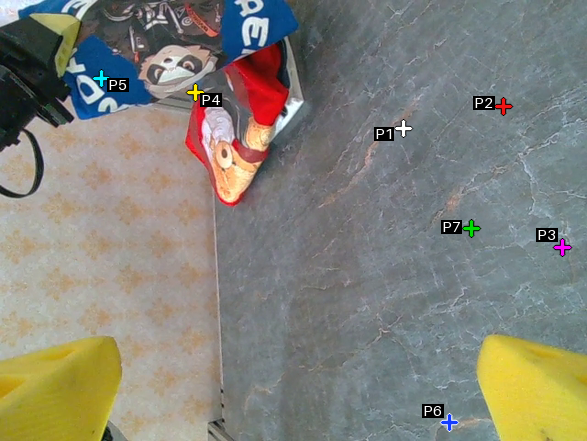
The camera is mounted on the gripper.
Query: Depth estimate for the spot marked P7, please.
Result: The depth is 0.288 metres.
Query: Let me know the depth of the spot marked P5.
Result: Looks like 0.371 metres.
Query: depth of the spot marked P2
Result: It's 0.269 metres away.
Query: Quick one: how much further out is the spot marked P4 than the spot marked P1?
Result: Estimated 0.296 metres.
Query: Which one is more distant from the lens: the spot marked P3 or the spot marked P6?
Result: The spot marked P6, by depth.
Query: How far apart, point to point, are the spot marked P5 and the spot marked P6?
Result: Best guess: 0.467 metres.
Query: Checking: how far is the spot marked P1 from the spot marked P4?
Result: Straight line: 0.435 metres.
